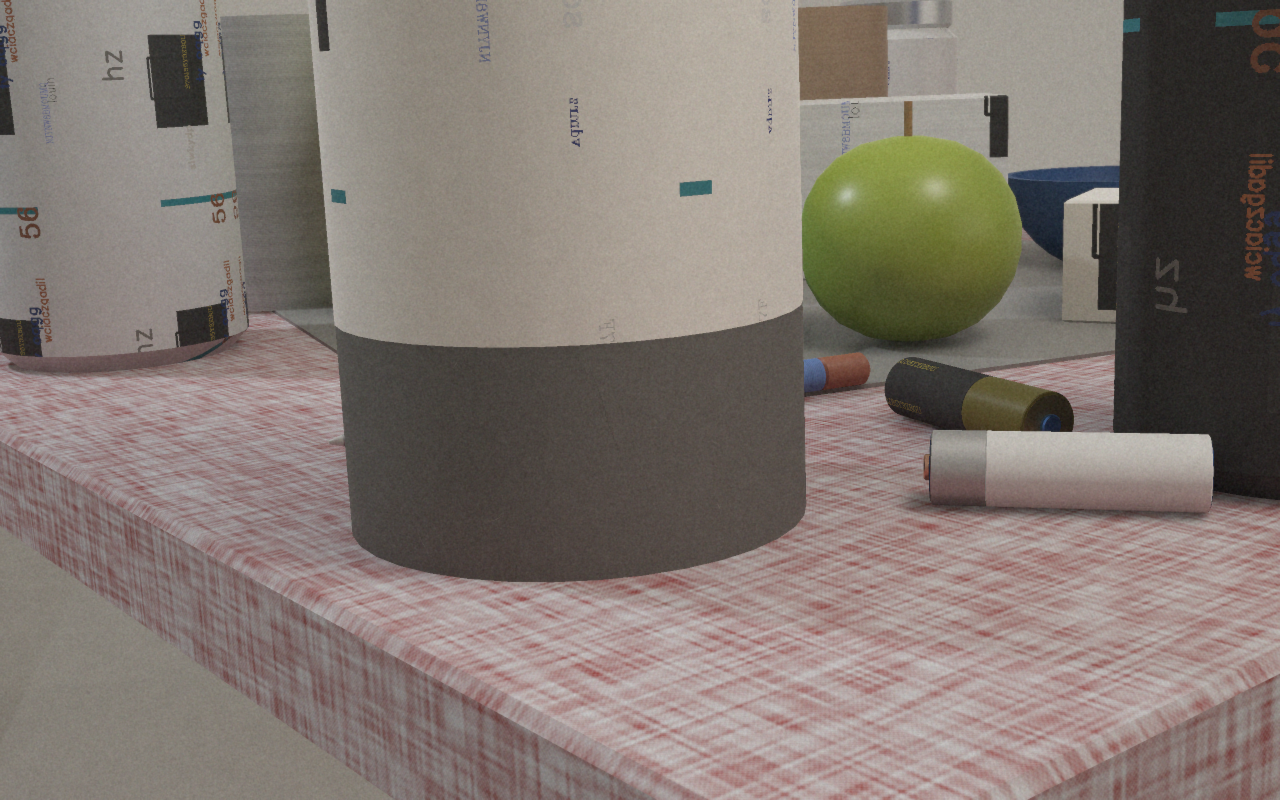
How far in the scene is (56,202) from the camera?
45.1 centimetres

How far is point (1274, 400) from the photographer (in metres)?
0.277

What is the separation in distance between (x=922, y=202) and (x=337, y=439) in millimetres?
179

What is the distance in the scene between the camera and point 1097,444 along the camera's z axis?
27.9cm

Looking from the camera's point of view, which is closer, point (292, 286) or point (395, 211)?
point (395, 211)

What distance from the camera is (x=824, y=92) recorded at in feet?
2.164

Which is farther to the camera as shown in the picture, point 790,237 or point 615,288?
point 790,237

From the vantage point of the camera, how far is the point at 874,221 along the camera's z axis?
16.75 inches

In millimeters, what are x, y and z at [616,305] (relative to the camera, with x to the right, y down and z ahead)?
(-4, -15, 247)

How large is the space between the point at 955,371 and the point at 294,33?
31.6 centimetres

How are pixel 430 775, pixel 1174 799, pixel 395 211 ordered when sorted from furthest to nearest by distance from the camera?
1. pixel 395 211
2. pixel 430 775
3. pixel 1174 799

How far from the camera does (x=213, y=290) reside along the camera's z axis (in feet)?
1.570

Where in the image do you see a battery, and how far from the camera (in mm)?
(1071, 470), 278 mm

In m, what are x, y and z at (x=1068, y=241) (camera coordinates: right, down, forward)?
(0.132, -0.049, 0.472)

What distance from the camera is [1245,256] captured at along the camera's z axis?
275 millimetres

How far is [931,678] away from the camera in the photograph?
0.689ft

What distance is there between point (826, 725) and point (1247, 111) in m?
0.145

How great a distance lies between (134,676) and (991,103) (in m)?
1.972
